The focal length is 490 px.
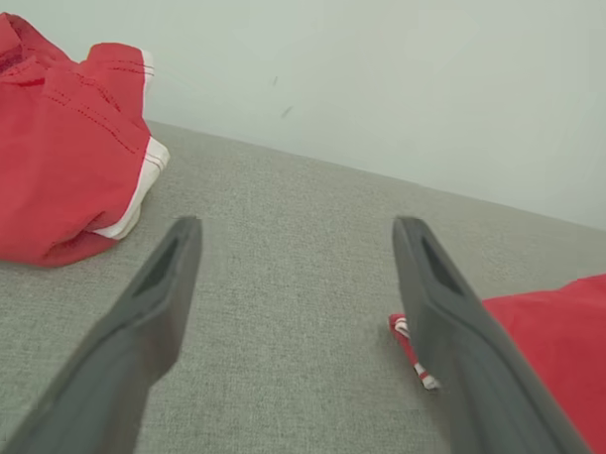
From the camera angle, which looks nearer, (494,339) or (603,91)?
(494,339)

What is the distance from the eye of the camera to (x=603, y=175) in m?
0.73

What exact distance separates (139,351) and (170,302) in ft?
0.04

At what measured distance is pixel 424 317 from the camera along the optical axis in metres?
0.08

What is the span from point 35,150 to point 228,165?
186 mm

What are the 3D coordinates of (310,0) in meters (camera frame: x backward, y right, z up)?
(-0.546, 0.010, 0.263)

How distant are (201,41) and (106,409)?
54.8cm

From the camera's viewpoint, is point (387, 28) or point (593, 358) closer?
point (593, 358)

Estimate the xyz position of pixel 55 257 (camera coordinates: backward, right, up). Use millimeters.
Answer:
(-244, -127, -16)

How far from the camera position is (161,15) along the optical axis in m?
0.53

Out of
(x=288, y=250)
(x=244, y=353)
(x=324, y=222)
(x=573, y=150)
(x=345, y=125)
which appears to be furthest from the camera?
(x=573, y=150)

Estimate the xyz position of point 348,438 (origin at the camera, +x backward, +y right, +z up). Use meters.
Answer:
(-0.229, 0.022, -0.101)

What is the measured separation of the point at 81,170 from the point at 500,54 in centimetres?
55.5

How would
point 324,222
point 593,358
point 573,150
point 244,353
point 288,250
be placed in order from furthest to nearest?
point 573,150
point 324,222
point 288,250
point 593,358
point 244,353

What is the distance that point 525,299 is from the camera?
301 mm

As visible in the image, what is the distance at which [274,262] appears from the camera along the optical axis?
0.31 metres

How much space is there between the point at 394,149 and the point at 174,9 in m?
0.33

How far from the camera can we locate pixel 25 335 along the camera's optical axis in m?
0.21

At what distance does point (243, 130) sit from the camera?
609 mm

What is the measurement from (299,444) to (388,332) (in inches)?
3.81

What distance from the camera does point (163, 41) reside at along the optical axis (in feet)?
1.77

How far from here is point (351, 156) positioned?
65.1 centimetres
